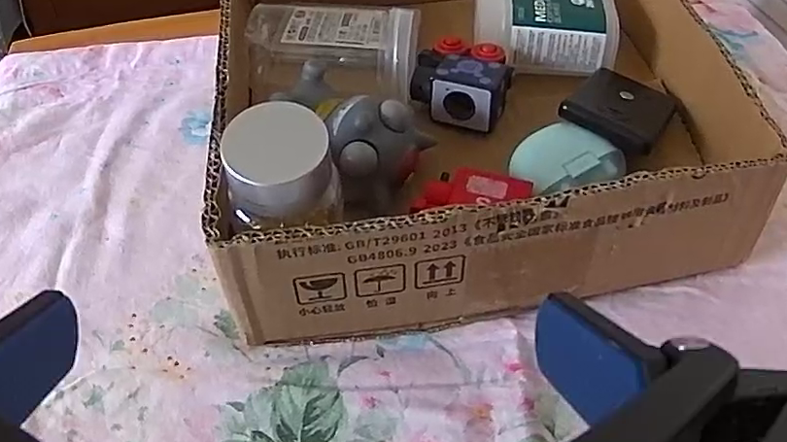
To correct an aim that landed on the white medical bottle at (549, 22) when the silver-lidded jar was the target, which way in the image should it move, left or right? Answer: left
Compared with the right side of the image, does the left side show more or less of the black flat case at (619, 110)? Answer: less
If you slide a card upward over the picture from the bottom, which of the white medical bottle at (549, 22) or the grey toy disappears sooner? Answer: the grey toy
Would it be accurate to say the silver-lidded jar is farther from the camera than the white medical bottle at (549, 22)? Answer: no
